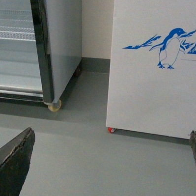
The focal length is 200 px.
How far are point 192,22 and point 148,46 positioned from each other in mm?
125

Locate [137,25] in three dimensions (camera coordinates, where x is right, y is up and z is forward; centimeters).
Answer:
(11.0, 20.2, 54.6)

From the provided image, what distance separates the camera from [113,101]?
0.704m

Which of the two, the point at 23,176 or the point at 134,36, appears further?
the point at 134,36

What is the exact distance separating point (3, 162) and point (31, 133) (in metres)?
0.024

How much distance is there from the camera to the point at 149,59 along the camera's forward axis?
0.593 m

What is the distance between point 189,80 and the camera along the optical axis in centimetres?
61.0

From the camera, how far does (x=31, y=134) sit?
95mm

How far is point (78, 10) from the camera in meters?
1.011

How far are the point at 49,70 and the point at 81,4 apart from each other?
0.576 meters

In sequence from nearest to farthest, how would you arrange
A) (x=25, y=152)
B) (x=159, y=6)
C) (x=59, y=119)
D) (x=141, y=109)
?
(x=25, y=152), (x=159, y=6), (x=141, y=109), (x=59, y=119)

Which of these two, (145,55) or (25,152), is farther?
(145,55)

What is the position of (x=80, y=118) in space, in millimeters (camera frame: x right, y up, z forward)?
(-84, -95, 934)

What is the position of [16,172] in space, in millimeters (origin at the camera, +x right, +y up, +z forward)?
(-34, -31, 81)

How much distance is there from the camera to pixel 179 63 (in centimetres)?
58.7

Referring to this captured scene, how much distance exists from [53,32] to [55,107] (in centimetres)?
37.3

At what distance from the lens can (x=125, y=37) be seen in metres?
0.571

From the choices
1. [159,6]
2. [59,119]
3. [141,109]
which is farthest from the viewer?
[59,119]

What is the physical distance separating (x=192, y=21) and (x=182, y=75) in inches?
6.39

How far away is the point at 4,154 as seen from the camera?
7.7 centimetres

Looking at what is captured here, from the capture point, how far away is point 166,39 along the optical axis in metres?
0.558

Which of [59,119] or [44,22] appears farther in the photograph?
[59,119]

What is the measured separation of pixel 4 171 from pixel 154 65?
1.910 feet
